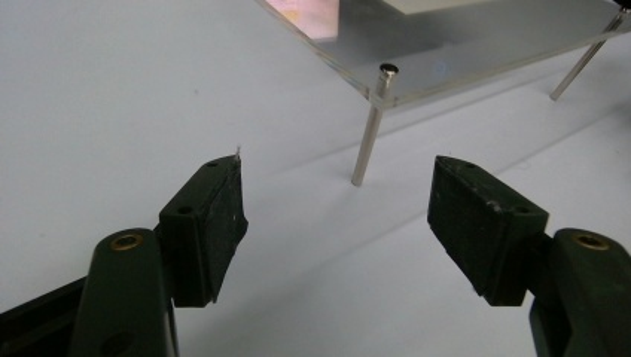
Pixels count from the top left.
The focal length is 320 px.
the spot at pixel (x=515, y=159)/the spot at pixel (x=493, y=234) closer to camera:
The spot at pixel (x=493, y=234).
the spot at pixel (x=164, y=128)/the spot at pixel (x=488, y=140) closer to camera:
The spot at pixel (x=164, y=128).
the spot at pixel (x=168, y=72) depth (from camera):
7.6 inches.
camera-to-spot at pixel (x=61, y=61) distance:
7.2 inches.
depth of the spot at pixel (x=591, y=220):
8.0 inches.
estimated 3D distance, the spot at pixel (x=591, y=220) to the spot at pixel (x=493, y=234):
7.4 inches.
